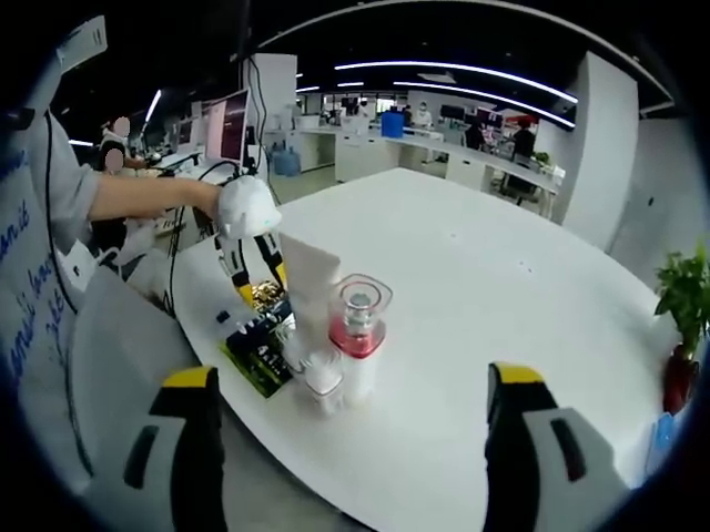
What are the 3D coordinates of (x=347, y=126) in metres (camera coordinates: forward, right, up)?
(2.712, -0.077, 1.830)

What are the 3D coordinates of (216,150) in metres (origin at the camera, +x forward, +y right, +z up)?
(0.620, -0.462, 0.387)

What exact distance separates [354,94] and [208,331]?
20.498ft

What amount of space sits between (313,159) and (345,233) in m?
3.39

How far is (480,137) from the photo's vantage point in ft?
10.31

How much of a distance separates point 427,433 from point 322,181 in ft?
10.79

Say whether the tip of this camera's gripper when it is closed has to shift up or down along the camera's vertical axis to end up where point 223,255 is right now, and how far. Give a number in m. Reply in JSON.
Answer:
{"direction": "up", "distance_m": 0.068}

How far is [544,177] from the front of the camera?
2054mm

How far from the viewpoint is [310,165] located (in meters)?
3.48

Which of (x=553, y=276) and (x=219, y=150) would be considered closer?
(x=553, y=276)

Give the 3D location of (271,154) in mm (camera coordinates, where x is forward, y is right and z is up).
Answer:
(3366, -1357, 1812)

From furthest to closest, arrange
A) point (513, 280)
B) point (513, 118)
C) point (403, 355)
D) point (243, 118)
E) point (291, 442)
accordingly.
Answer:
point (513, 118), point (243, 118), point (513, 280), point (403, 355), point (291, 442)

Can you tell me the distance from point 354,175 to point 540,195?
2.46m

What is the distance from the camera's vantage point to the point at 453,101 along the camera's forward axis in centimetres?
410.2

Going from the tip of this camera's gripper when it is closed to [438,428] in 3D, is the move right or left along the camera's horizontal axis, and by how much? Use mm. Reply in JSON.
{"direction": "right", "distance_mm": 86}

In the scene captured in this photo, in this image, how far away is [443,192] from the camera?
0.86 meters

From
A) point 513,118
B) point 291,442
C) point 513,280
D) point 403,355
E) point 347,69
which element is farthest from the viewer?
point 347,69

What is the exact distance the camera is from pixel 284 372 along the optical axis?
0.849 ft

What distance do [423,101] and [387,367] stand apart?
598.4cm

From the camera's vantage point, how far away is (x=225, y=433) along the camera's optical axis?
0.618ft

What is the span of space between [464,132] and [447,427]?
4.27m

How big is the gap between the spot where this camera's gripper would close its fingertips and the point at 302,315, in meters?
0.09

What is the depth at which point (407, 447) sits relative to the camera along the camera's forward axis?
7.40 inches

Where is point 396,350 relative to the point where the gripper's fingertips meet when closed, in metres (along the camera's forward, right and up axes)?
(0.169, 0.047, -0.062)

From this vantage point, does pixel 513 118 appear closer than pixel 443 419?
No

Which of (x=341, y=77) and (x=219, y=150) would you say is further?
(x=341, y=77)

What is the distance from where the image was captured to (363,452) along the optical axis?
0.18 m
